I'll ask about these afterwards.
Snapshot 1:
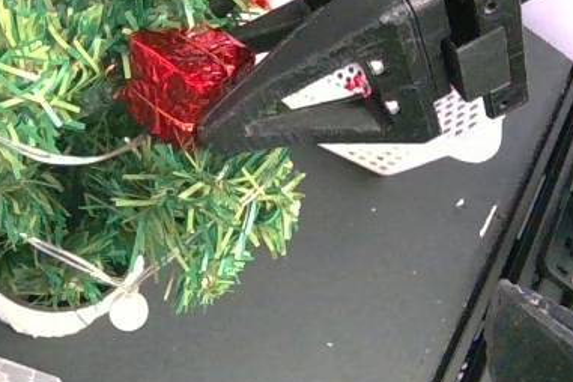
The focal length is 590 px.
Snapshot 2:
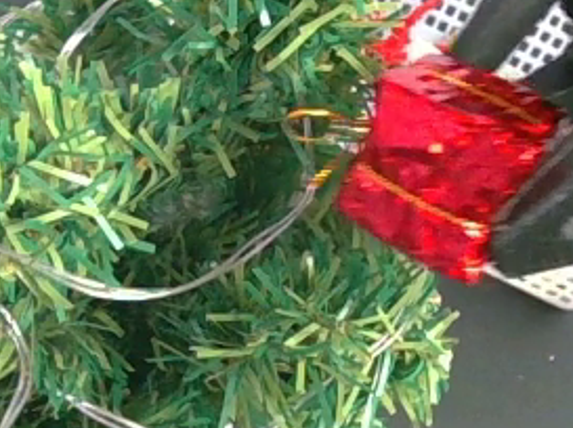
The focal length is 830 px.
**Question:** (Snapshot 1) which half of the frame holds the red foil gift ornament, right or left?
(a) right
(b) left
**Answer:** (b) left

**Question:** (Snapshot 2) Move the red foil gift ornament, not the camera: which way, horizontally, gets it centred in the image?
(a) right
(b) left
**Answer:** (b) left

